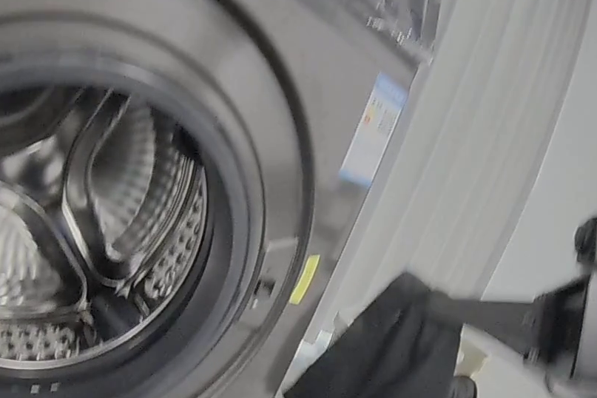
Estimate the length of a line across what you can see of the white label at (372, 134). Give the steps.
Physical span: about 12.1 cm
Edges: (353, 182), (394, 82)
Span in the image = sqrt((394 - 353)^2 + (182 - 82)^2) = 108 px
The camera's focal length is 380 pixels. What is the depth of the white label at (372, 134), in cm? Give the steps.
Depth = focal length * physical span / span in the image = 380 * 12.1 / 108 = 42.6 cm
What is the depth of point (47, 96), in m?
0.452
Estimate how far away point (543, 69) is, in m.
1.588
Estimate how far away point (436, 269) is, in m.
1.681
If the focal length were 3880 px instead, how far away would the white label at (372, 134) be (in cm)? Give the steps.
Depth = focal length * physical span / span in the image = 3880 * 12.1 / 108 = 434.7 cm
